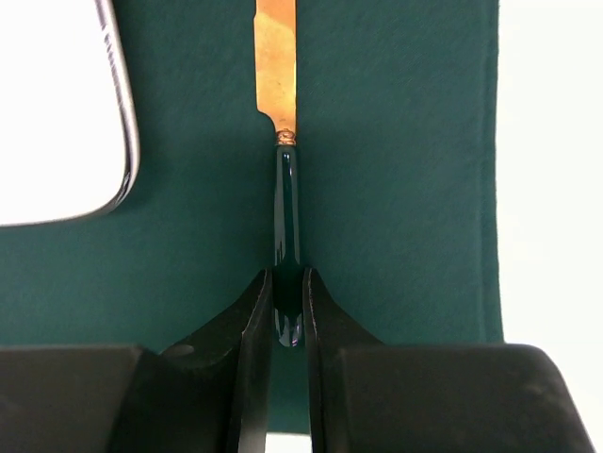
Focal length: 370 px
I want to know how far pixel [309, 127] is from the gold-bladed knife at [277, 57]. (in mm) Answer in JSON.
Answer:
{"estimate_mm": 26}
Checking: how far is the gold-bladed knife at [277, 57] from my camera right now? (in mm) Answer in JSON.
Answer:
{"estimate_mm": 127}
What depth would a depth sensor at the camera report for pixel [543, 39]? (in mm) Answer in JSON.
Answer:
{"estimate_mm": 122}
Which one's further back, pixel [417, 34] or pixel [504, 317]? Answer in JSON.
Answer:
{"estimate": "pixel [504, 317]"}
